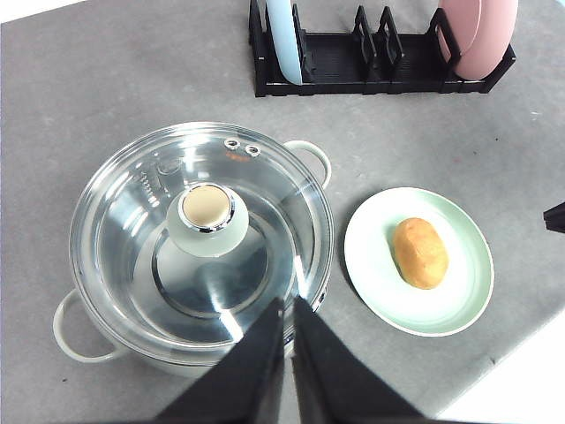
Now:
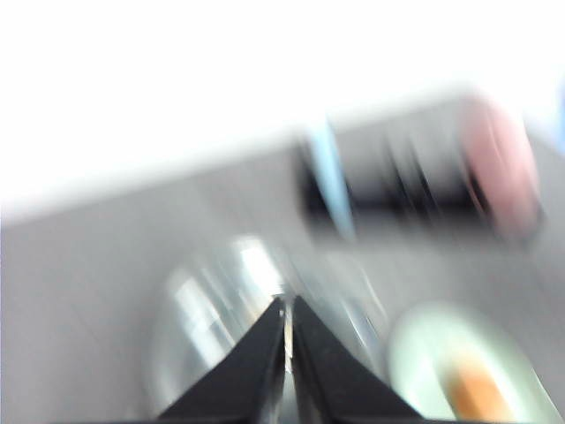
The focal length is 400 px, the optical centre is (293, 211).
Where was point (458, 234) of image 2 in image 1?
[422, 85]
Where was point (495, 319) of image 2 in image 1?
[449, 177]
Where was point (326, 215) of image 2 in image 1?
[274, 64]
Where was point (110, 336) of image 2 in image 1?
[28, 211]
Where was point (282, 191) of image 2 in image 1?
[221, 31]
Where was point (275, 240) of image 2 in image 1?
[216, 95]
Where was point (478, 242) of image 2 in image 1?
[441, 94]
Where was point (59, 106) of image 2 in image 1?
out of view
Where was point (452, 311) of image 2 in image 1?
[407, 171]
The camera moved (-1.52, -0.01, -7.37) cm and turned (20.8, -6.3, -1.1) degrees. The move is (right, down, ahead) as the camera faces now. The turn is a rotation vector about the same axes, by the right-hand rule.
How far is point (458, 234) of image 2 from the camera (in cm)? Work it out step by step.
Same point in image 1: (422, 85)
Lens distortion: small
With the camera's turn undone = (422, 85) rotated by (-20.8, 6.3, 1.1) degrees = (467, 235)
Shift in x = 467 - 458 = 9 px, too small to triangulate
Depth ~ 76.4 cm
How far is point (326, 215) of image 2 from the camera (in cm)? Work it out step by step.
Same point in image 1: (274, 64)
Lens distortion: small
With the camera's turn undone = (274, 64) rotated by (-20.8, 6.3, 1.1) degrees = (320, 215)
Shift in x = 320 - 326 = -6 px, too small to triangulate
Depth ~ 71.0 cm
